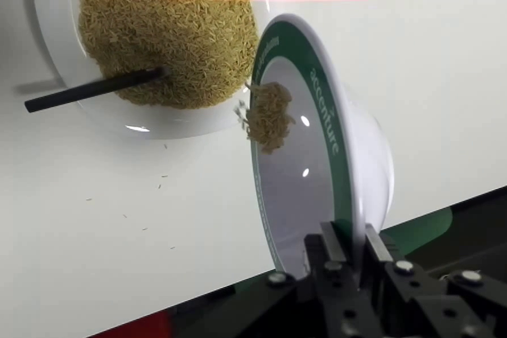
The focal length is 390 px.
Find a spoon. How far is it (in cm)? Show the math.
Pixel: (84, 91)
Edge pixels: (25, 106), (167, 70)
Apparent span = √((167 − 25)² + (106 − 70)²) = 146 px
Real span ≈ 13.6 cm
Distance = focal length × real span / apparent span = 390 × 13.6 / 146 = 36.3 cm
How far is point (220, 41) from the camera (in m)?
0.39
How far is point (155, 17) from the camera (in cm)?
37.0
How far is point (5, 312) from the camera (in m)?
0.65
